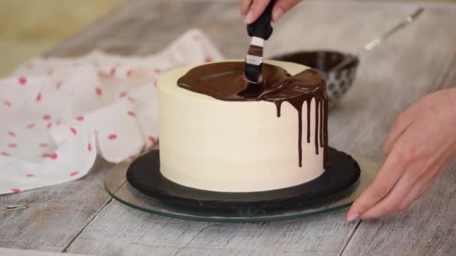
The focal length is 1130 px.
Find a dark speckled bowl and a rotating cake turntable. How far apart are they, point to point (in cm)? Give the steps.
Dark speckled bowl: at (324, 66), depth ~ 161.0 cm
Rotating cake turntable: at (232, 212), depth ~ 114.4 cm
Difference in the image plane ~ 21.8 cm
Depth difference = 161.0 - 114.4 = 46.6 cm
Total distance = sqrt(difference in the image plane**2 + depth difference**2) = sqrt(21.8**2 + 46.6**2) = 51.4 cm
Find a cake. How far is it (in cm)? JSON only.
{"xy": [242, 126], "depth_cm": 114.9}
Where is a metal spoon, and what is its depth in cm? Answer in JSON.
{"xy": [379, 39], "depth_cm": 178.0}
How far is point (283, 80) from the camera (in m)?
1.196
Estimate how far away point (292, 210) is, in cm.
115.1
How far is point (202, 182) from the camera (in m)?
1.182
